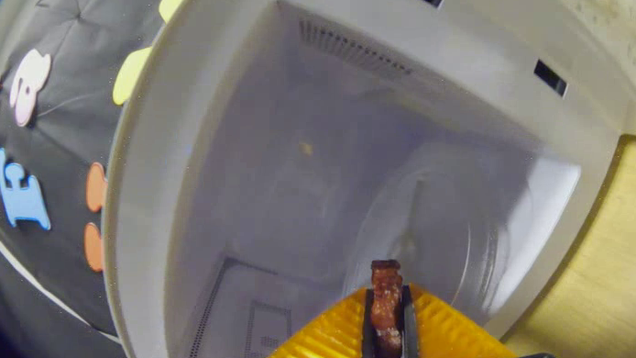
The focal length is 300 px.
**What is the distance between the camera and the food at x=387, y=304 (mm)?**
Close to 112 mm.

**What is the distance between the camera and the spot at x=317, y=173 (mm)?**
Close to 362 mm.

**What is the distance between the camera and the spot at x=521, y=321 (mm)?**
Close to 163 mm.

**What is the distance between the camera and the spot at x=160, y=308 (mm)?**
Close to 108 mm.

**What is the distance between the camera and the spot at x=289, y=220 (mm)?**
Close to 377 mm.

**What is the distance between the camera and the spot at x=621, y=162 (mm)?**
Close to 121 mm.

